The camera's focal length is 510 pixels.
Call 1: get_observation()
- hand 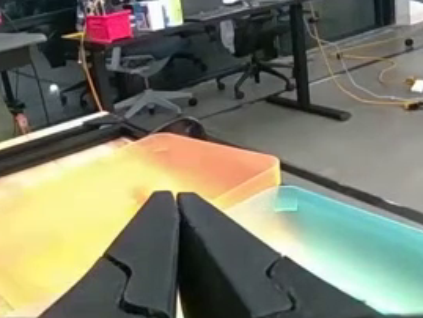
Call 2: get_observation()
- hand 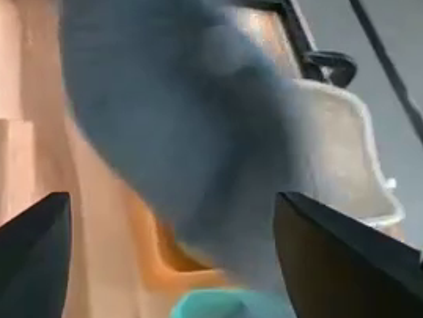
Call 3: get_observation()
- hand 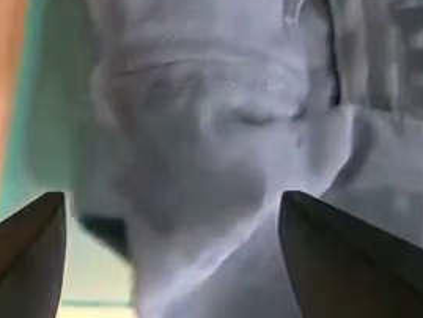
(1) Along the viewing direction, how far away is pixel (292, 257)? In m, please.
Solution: 0.11 metres
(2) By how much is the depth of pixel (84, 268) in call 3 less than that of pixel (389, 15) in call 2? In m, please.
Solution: 2.71 metres
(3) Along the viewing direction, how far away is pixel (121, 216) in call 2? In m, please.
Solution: 0.48 metres
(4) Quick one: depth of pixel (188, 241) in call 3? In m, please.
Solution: 0.16 metres
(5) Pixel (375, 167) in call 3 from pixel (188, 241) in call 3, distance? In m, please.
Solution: 0.08 metres
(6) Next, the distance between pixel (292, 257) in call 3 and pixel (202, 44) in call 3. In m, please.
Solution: 0.08 metres
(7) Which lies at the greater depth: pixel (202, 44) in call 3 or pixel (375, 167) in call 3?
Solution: Pixel (375, 167) in call 3
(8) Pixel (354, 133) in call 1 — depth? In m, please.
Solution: 3.39 metres
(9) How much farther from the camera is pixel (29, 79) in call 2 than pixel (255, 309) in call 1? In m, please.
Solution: 0.47 metres
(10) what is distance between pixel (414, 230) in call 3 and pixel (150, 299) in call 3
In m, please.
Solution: 0.10 metres
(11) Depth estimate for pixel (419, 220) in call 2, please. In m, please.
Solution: 2.18 metres
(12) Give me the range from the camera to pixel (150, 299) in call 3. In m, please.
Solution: 0.16 metres
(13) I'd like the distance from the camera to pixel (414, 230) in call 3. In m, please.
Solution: 0.19 metres
